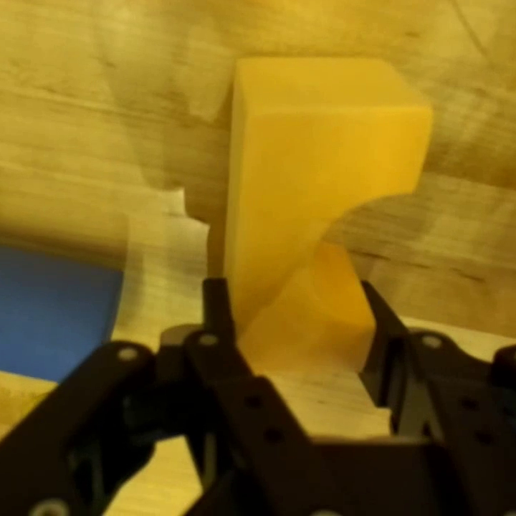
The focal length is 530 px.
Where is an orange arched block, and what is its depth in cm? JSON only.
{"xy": [332, 119], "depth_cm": 10.8}
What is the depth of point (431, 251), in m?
0.166
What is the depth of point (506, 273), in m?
0.168
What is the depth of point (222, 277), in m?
0.164
